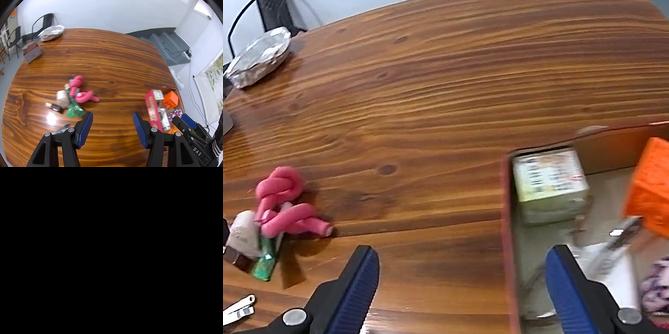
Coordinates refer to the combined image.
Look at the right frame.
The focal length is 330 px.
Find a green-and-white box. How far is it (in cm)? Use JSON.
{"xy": [547, 184], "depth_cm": 24.4}
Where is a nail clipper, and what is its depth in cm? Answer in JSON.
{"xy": [234, 312], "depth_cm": 27.2}
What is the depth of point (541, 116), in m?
0.361
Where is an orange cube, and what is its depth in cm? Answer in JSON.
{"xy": [663, 186], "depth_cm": 21.2}
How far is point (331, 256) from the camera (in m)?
0.305
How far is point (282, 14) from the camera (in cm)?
177.8
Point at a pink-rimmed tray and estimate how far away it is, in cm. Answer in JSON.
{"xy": [513, 240], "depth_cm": 23.0}
